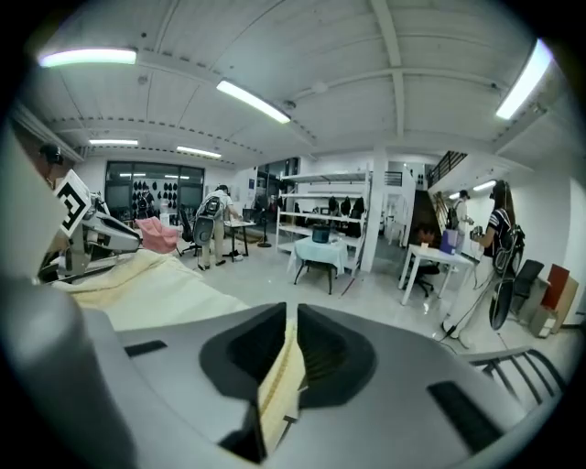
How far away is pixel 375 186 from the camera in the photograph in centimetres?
241.8

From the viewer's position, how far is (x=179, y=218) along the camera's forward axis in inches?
159.92

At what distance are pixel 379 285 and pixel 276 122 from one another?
3625 mm

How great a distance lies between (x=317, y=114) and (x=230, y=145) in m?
2.62

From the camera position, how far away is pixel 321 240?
1.89m

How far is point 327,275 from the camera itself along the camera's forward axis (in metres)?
2.36

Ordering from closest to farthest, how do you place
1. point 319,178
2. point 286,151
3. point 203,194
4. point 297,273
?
point 297,273
point 319,178
point 286,151
point 203,194

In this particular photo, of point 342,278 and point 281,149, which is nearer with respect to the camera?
point 342,278

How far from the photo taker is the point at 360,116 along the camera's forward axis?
1.86 m

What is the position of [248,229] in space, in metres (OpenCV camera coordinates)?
(-1.921, -0.266, 5.330)

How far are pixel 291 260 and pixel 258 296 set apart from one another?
0.65 m

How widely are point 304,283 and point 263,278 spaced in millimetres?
644

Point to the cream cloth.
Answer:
(279,386)

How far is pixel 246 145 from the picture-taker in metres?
3.40

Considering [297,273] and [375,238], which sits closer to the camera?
[297,273]

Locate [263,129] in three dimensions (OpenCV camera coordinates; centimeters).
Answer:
(-75.1, -239.5, 260.2)

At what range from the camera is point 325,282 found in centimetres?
211.0

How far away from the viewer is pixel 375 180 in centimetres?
240.4
